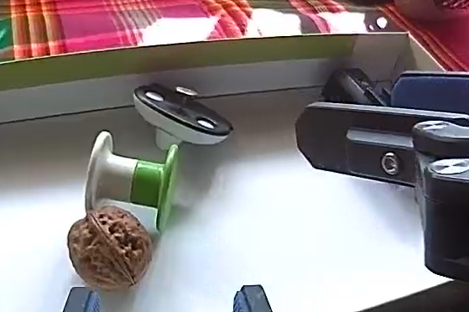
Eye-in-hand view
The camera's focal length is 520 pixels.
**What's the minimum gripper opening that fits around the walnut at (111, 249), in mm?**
28 millimetres

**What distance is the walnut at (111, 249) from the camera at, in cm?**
17 centimetres

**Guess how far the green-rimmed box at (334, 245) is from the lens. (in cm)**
21 centimetres

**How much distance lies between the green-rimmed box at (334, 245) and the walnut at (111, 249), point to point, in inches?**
4 inches

